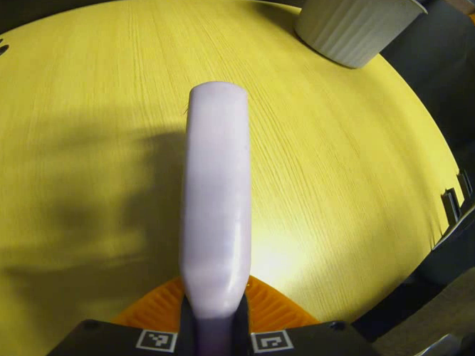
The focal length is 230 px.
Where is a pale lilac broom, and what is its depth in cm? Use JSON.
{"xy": [216, 195], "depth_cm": 10.3}
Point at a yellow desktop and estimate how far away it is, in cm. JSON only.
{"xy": [55, 124], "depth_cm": 18.5}
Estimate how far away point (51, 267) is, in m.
0.142
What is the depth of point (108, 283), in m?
0.148
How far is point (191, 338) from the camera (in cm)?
7.1
